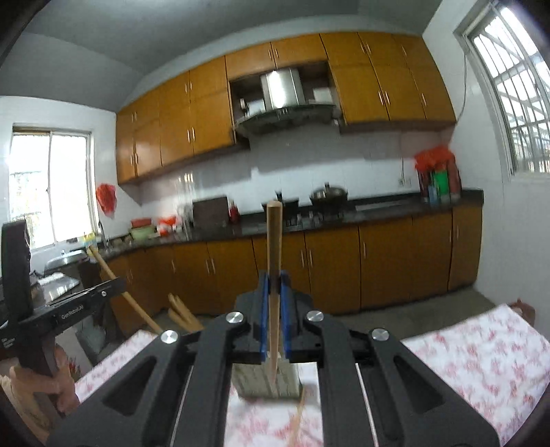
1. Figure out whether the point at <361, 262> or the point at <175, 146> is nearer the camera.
The point at <361, 262>.
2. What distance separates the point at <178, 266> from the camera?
1.71 meters.
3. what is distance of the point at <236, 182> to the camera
2.09 meters.
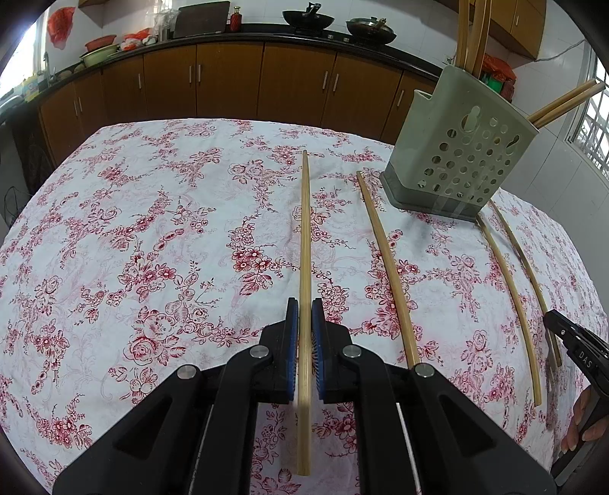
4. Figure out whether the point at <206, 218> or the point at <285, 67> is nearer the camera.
The point at <206, 218>.
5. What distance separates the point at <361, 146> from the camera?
0.28 meters.
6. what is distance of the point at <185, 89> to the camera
1.01 meters.
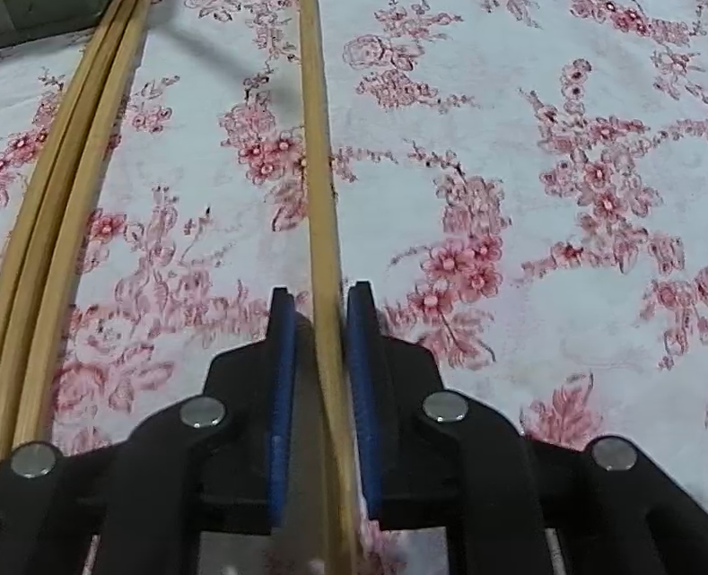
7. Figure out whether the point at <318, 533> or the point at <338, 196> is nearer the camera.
The point at <318, 533>.
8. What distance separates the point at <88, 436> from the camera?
0.12 meters.
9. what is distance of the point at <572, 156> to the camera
0.16 meters.
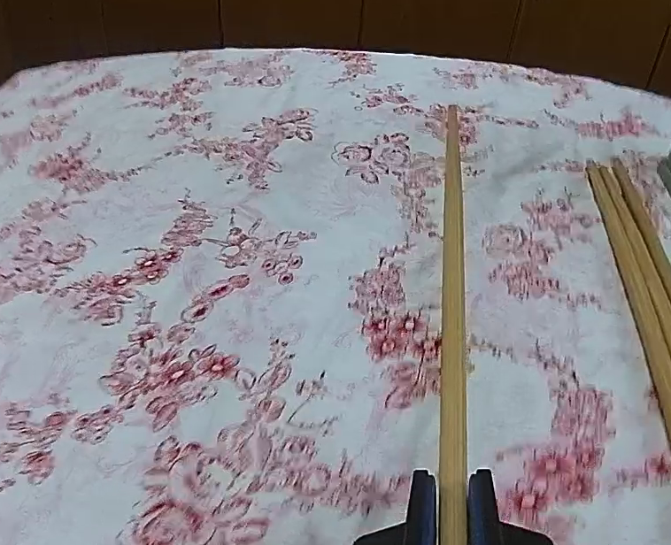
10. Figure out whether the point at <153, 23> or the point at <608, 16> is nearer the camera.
The point at <608, 16>.
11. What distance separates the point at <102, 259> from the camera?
0.19 meters.
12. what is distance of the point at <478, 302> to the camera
0.17 meters.
